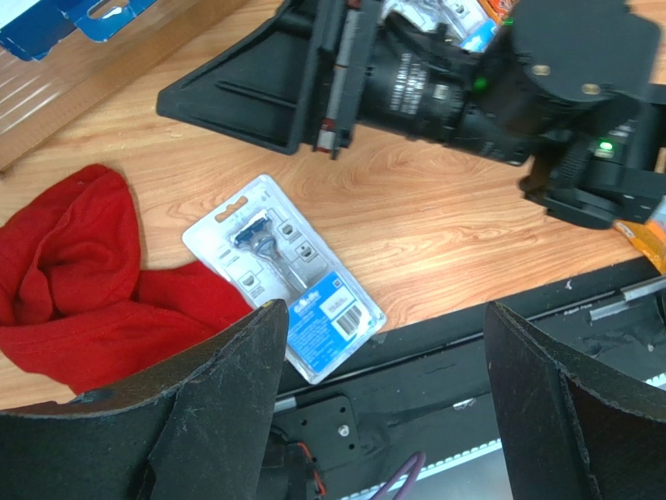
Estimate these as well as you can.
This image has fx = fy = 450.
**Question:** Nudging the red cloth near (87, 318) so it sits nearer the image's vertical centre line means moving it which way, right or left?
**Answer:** Right.

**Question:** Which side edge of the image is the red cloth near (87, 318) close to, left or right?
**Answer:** Left.

